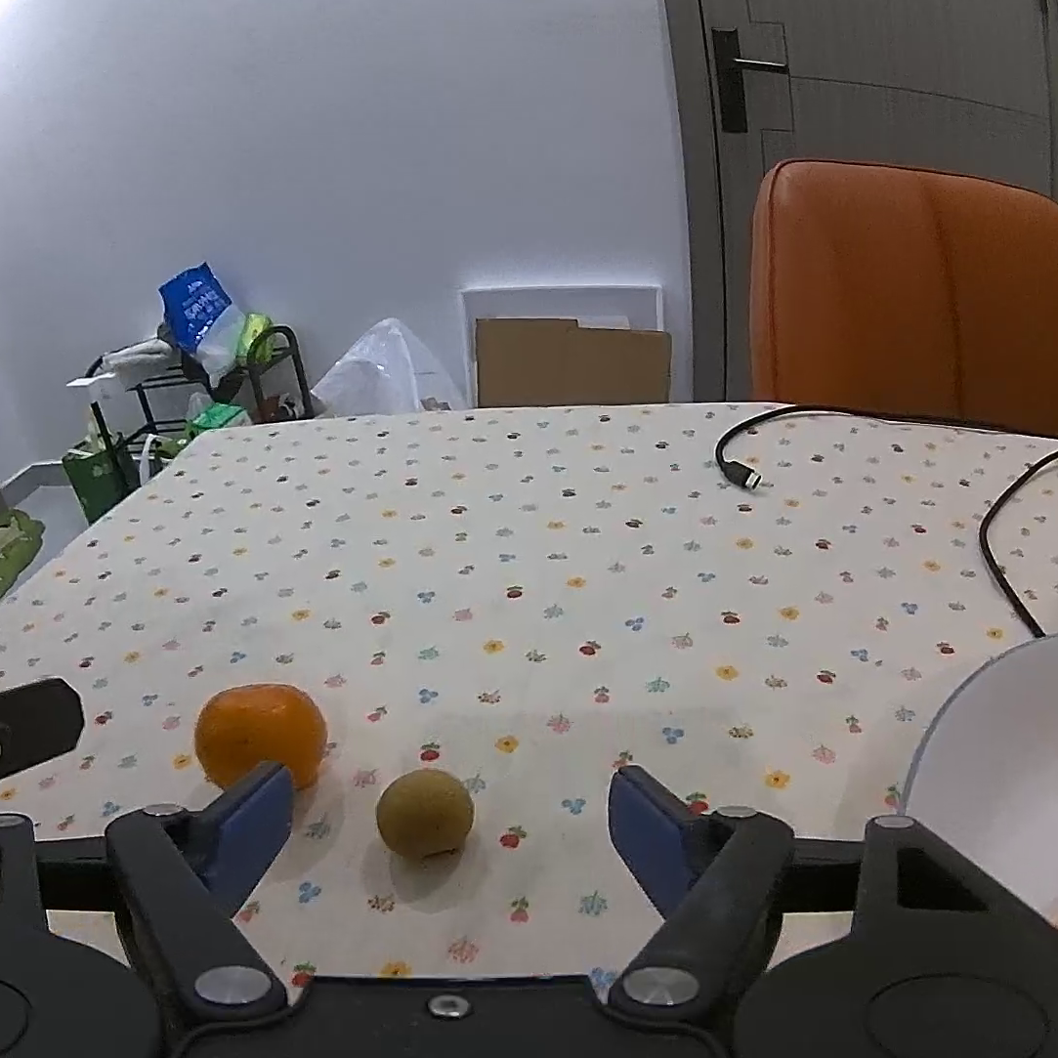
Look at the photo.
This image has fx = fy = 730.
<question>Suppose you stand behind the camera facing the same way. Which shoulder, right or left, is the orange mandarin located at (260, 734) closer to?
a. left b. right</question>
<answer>a</answer>
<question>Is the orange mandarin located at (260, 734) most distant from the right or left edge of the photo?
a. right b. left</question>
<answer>a</answer>
